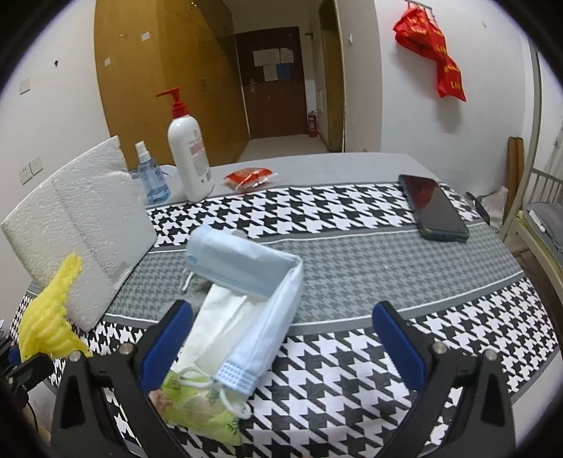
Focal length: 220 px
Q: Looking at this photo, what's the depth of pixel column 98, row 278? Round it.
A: 7 inches.
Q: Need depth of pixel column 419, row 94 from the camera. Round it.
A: 34 inches.
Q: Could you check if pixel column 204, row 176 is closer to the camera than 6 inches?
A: No.
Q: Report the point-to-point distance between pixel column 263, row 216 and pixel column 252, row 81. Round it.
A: 146 inches.
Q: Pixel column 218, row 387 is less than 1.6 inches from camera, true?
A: No.
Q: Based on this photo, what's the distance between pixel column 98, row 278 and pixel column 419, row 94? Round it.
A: 60 inches.
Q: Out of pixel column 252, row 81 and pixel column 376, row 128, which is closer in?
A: Pixel column 376, row 128.
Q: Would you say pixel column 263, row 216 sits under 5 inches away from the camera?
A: No.
